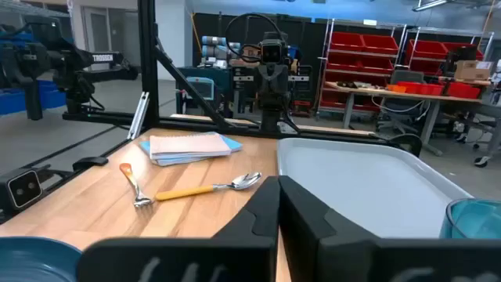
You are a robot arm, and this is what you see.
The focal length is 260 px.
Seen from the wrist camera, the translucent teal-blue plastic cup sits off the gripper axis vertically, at 5.0 centimetres down.
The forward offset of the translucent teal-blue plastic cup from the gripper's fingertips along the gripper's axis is 4.2 centimetres.
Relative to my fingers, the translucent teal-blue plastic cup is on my right.
